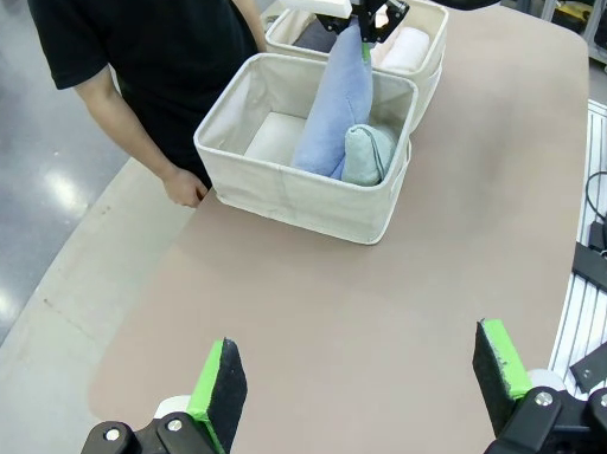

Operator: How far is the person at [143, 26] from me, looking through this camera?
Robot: I'd say 640 mm.
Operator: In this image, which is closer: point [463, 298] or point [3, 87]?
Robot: point [463, 298]
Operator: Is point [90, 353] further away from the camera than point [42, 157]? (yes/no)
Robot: no
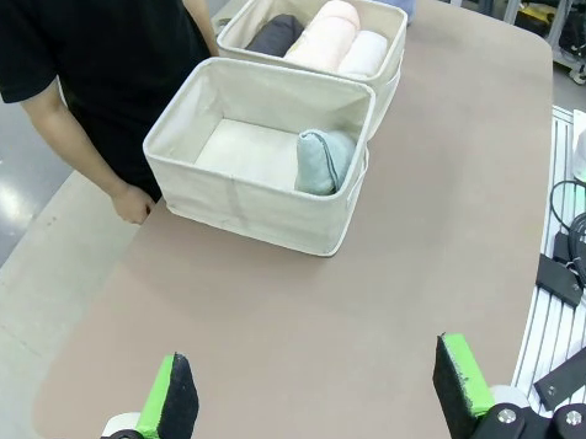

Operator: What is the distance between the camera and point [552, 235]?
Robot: Maybe 806 mm.
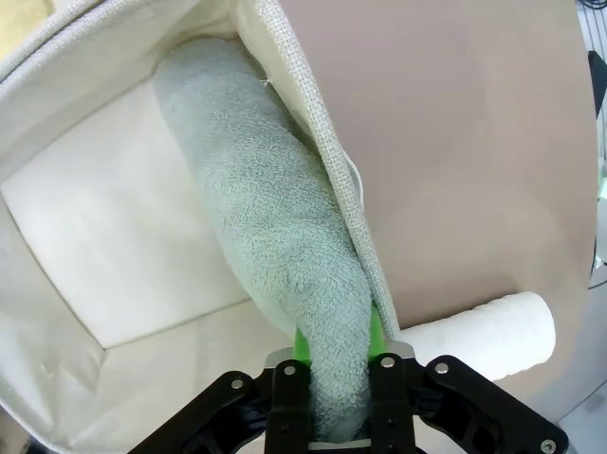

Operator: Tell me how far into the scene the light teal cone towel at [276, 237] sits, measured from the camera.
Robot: Around 133 mm.
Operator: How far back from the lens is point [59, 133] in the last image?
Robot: Approximately 205 mm.
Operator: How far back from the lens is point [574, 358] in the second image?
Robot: Looks like 665 mm.
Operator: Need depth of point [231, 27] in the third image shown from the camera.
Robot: Close to 181 mm.
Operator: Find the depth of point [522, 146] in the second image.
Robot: 740 mm or so.
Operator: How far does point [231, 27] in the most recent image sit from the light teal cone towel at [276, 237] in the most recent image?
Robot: Close to 139 mm.
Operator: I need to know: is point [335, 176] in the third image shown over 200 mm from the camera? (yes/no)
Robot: no
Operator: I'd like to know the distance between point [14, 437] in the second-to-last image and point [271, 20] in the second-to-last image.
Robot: Best guess: 1561 mm.
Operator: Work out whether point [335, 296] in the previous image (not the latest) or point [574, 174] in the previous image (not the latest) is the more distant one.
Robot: Point [574, 174] in the previous image (not the latest) is deeper.
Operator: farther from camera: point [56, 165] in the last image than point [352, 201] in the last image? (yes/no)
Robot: yes
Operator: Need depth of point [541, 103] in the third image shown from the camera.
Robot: About 253 mm from the camera.
